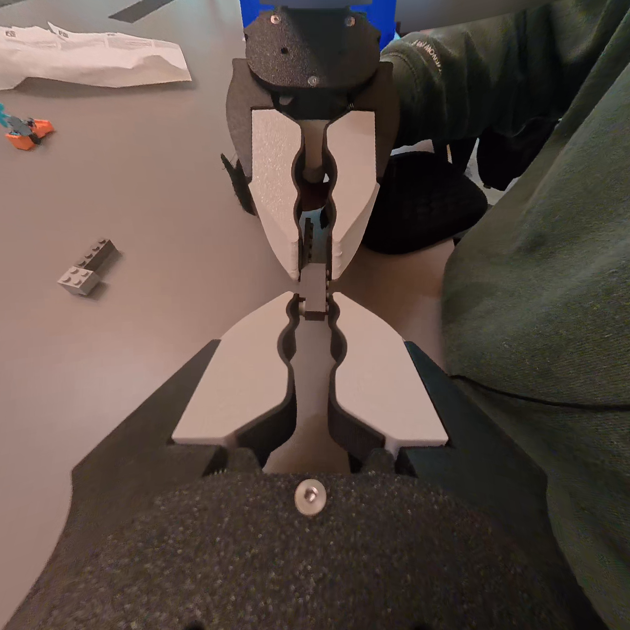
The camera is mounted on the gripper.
depth reading for pixel <274, 334> (inches) ... 3.8
the grey brick located at <314, 293> camera depth (inches) ... 5.2
the worktop located at <136, 190> depth from viewpoint (inches) ... 10.3
